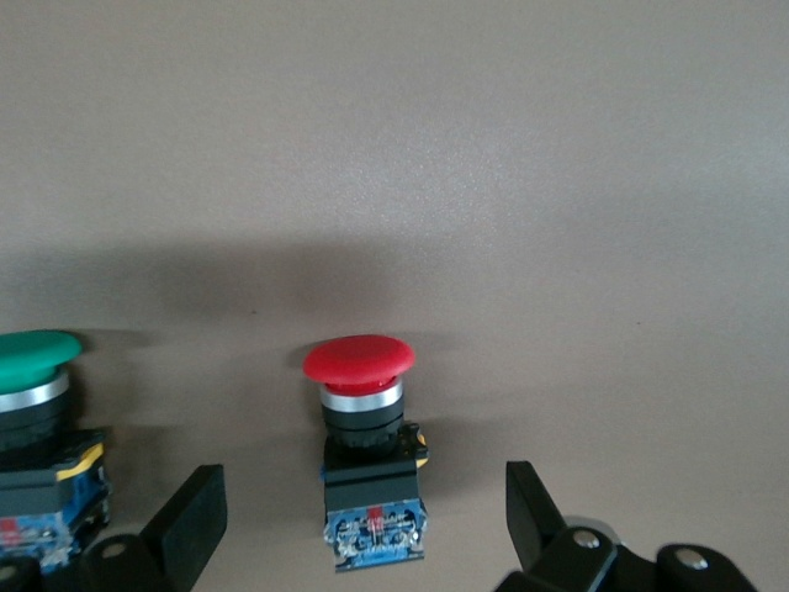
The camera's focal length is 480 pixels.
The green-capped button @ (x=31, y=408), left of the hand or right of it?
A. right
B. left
B.
